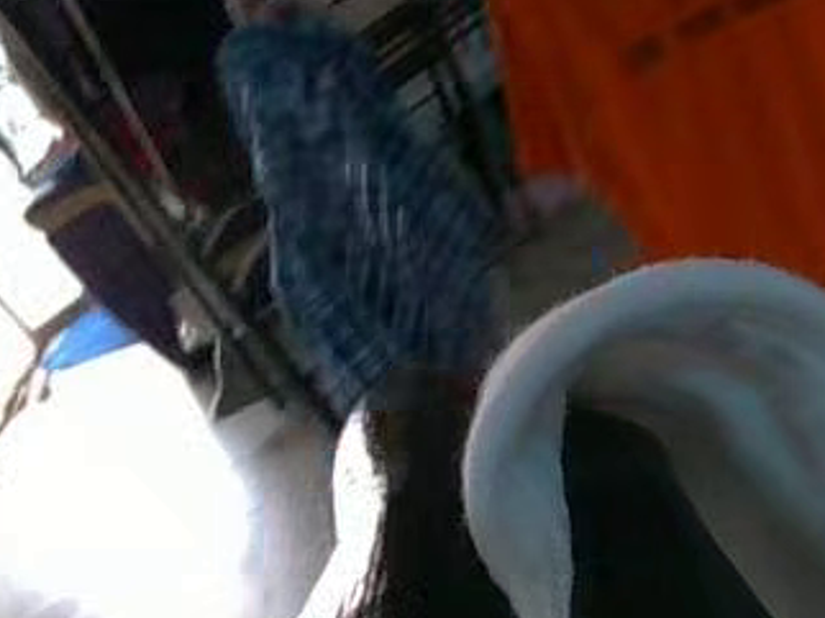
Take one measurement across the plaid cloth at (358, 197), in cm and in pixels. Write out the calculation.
True size: about 13.2 cm
Edges: (270, 226), (453, 167)
Size in the image = sqrt((453 - 270)^2 + (226 - 167)^2) = 192 px
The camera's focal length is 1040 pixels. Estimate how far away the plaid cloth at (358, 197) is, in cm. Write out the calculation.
Distance from the camera = focal length * true size / size in the image = 1040 * 13.2 / 192 = 71.5 cm
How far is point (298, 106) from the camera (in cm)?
67.7
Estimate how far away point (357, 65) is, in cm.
66.8
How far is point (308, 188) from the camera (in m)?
0.70
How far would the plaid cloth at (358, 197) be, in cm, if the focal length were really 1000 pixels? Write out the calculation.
Distance from the camera = focal length * true size / size in the image = 1000 * 13.2 / 192 = 68.8 cm
